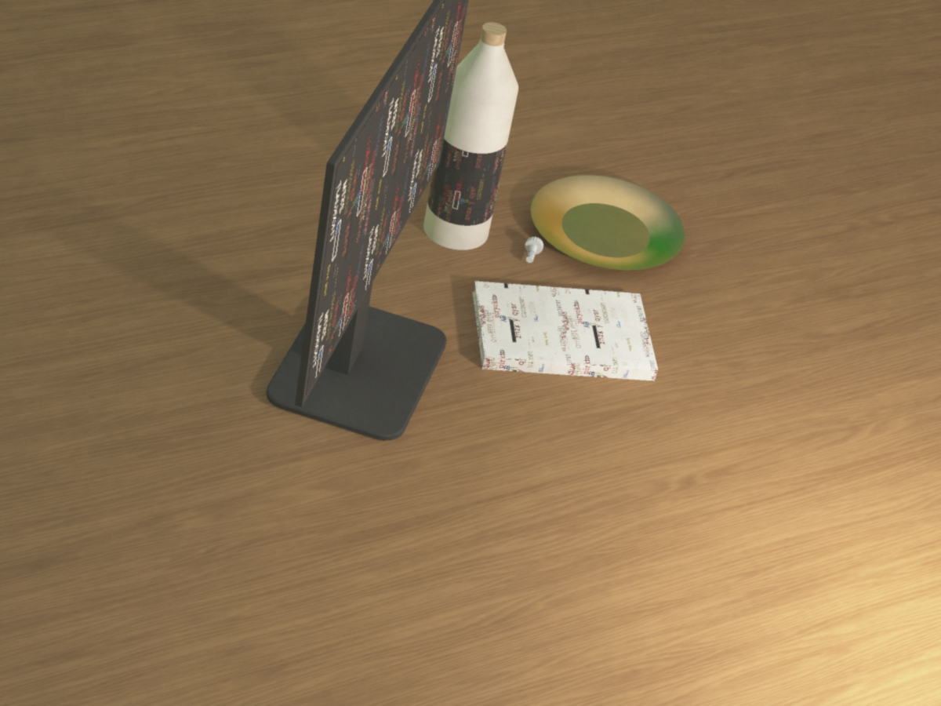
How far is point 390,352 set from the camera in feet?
7.316

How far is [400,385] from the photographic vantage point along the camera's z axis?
7.175 ft

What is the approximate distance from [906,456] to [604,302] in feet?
1.393

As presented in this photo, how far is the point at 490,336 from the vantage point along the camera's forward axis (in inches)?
89.34

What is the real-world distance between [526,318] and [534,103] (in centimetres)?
53.9

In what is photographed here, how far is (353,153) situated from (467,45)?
3.545ft

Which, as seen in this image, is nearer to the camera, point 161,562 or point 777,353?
point 161,562

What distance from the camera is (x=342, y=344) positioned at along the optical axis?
7.088 ft

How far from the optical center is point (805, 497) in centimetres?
216.5

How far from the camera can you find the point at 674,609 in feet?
6.541

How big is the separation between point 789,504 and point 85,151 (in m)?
1.044

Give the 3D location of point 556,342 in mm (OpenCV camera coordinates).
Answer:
(107, -13, 2282)

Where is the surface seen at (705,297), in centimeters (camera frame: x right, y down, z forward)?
(31.2, -7.3, 243.4)

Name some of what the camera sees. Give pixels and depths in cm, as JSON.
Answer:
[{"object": "book", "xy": [563, 331], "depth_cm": 230.1}, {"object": "bolt", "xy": [533, 248], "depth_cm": 242.8}]

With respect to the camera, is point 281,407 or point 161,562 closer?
point 161,562

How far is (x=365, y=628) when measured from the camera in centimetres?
190.3

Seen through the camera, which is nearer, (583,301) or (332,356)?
(332,356)

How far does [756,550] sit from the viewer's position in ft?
6.838
